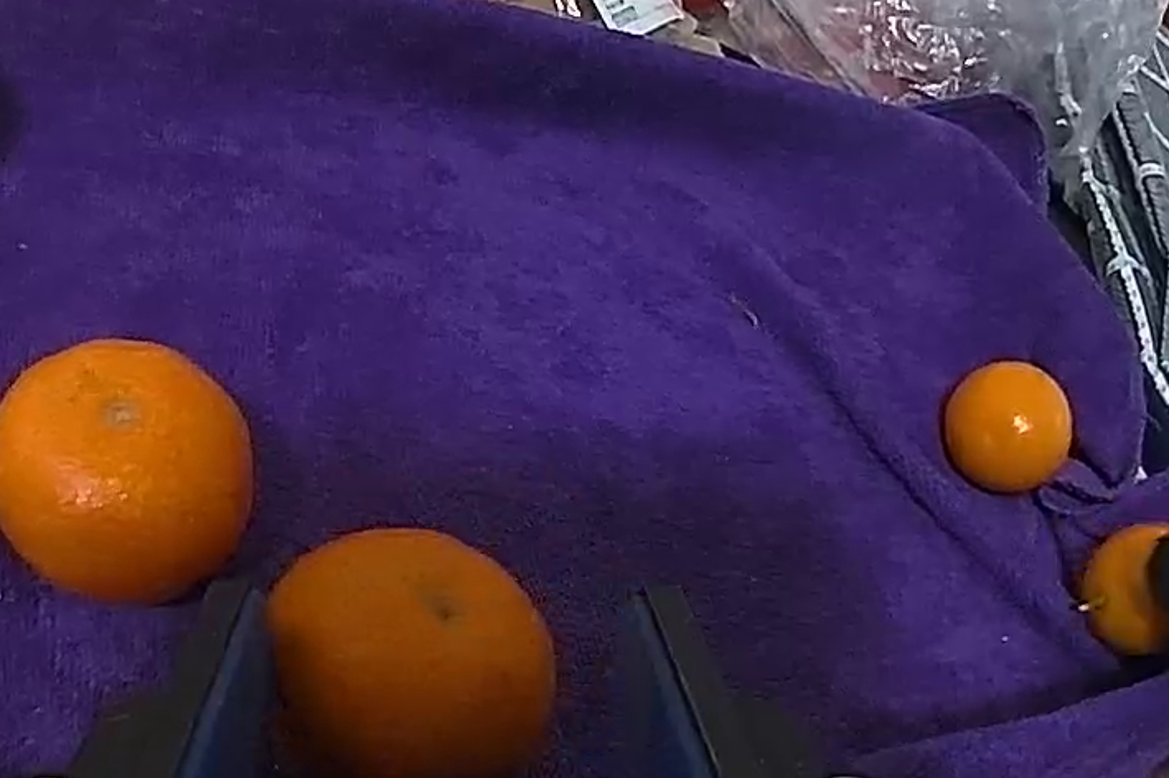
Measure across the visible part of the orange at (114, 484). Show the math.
Physical size ≈ 3.8 cm
Edge pixels: (78, 592), (161, 345)
Apparent size = √((161 − 78)² + (592 − 345)²) = 261 px
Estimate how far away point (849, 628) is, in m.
0.188
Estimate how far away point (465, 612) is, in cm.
12.6
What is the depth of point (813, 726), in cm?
16.9
